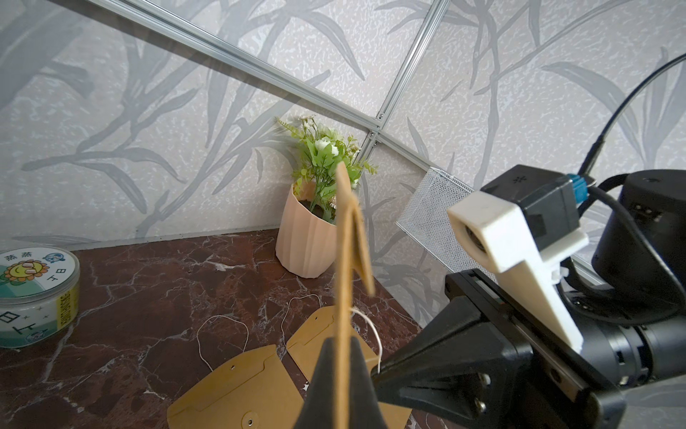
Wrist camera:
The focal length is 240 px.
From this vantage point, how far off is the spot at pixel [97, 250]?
0.44 m.
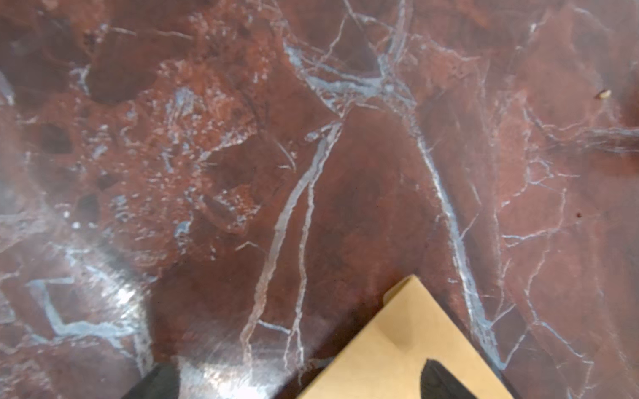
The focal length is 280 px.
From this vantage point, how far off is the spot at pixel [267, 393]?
0.10 m.
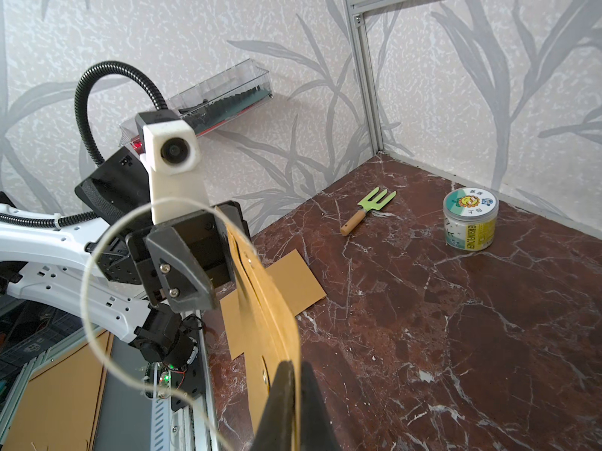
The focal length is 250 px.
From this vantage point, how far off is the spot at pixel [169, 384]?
0.51 m.
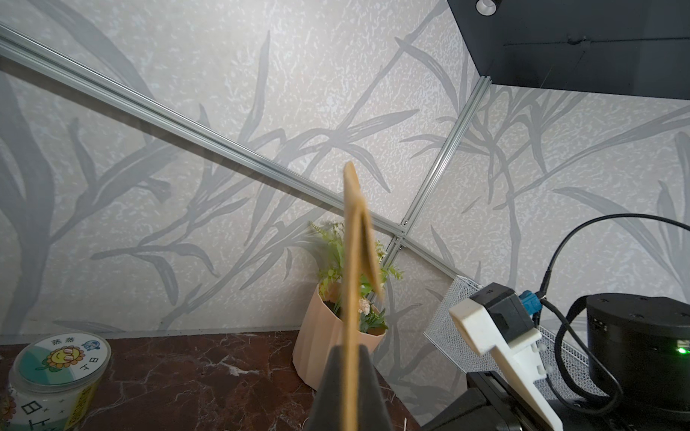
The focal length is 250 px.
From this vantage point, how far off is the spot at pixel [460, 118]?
0.88 m.
